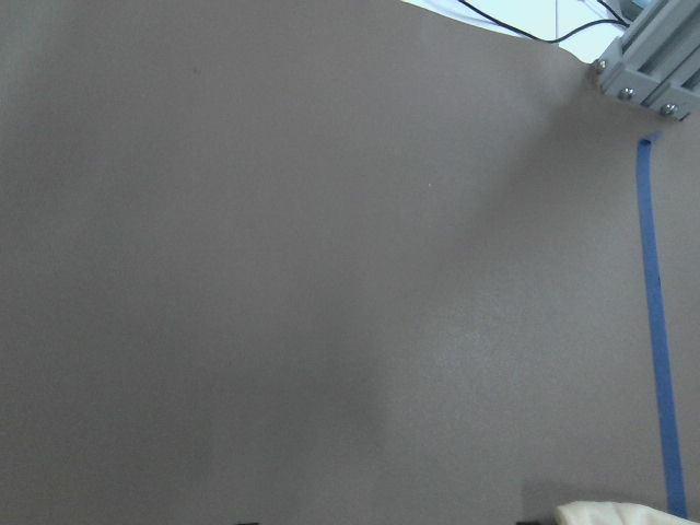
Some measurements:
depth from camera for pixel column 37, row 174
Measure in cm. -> 23.2
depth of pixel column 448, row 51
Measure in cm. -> 33.1
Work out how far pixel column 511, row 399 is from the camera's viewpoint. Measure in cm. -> 23.6
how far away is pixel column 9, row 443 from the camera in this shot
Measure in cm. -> 18.4
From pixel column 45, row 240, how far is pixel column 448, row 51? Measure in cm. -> 26.0
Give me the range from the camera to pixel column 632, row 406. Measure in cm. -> 24.8
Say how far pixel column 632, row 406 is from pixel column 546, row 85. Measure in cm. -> 20.9
